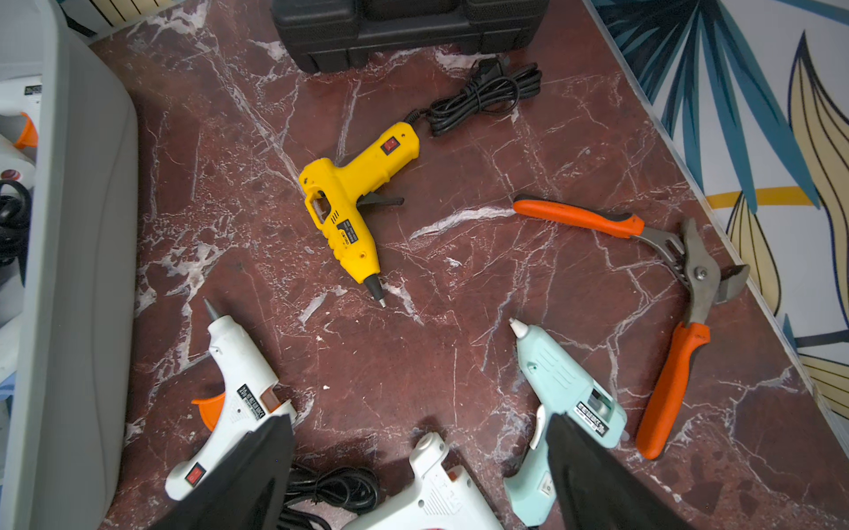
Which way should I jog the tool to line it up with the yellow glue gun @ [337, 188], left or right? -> Left!
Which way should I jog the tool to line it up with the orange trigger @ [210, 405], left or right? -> Left!
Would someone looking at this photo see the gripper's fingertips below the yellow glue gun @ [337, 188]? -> Yes.
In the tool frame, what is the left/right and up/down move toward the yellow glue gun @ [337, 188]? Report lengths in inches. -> It's 2.8 in to the left and 1.0 in up.
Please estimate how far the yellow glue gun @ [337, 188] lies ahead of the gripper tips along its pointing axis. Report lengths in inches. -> 7.7 in in the pointing direction.
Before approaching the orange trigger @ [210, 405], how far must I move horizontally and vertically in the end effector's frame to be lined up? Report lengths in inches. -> The in-plane displacement from the gripper axis to the orange trigger @ [210, 405] amounts to 7.0 in to the left and 5.0 in down.
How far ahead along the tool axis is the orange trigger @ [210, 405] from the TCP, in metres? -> The orange trigger @ [210, 405] is 0.111 m ahead.
